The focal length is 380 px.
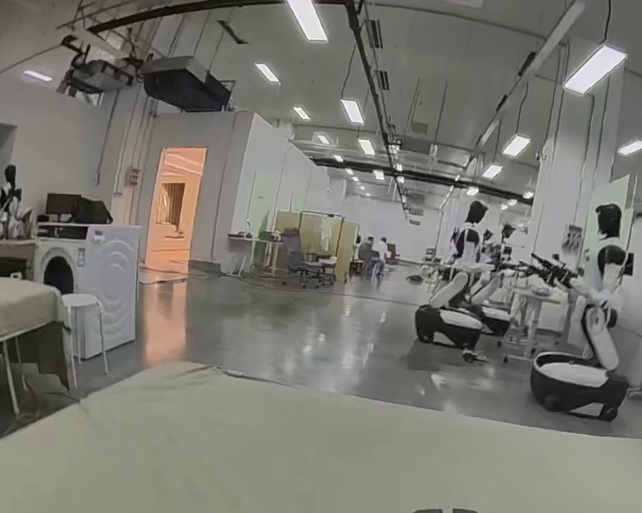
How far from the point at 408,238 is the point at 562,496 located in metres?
7.709

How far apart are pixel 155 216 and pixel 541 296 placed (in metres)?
7.365

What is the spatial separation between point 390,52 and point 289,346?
6.859 meters

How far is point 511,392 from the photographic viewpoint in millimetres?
2524

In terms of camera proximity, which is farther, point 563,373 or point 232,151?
point 232,151

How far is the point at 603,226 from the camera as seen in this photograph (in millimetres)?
2221

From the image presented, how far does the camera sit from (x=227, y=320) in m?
4.085

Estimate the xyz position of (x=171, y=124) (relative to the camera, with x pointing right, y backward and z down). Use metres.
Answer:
(-3.245, -7.740, -2.836)

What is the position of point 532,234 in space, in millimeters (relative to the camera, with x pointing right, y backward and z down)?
(3383, -5642, -490)

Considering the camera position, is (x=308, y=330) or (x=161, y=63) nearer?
(x=308, y=330)

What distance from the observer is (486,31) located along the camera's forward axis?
19.498ft

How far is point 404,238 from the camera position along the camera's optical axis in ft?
26.524

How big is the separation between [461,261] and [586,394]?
6.556ft

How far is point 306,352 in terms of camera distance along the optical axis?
321.6 centimetres

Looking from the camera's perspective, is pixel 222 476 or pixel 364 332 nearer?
pixel 222 476

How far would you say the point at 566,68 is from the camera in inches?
213.49

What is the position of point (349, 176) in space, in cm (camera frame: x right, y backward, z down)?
(55.8, -848.9, -177.2)

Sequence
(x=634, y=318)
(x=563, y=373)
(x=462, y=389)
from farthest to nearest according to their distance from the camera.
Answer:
(x=634, y=318) → (x=462, y=389) → (x=563, y=373)

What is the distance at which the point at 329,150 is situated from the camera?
28.837ft

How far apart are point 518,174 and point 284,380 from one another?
24.378ft

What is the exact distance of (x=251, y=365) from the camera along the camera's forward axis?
2.708 metres

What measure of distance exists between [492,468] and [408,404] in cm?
162.7

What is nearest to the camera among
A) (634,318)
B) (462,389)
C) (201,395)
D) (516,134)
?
(201,395)
